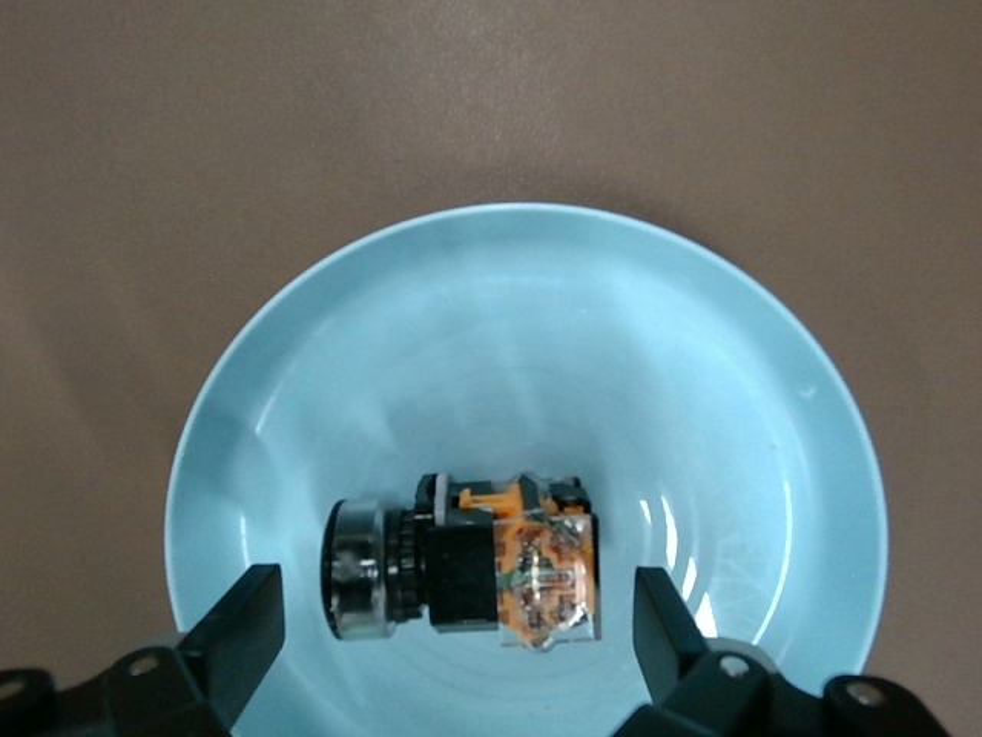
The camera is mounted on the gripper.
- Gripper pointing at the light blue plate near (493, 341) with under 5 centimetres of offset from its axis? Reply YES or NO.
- NO
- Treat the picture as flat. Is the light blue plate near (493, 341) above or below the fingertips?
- above
